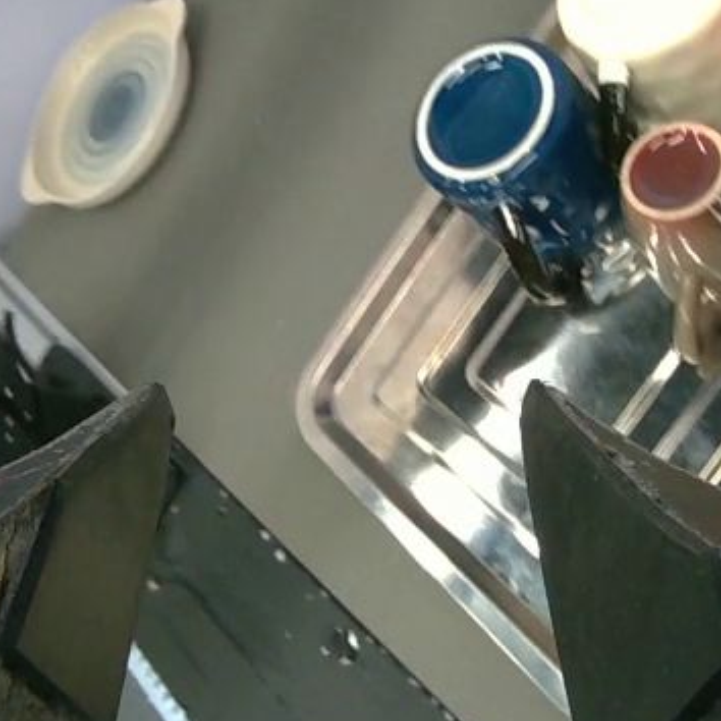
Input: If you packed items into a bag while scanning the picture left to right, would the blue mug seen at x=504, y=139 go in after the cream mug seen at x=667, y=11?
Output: no
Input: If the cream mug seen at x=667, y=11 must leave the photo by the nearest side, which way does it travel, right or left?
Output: right
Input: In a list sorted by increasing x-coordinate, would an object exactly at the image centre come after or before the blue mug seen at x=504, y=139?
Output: before
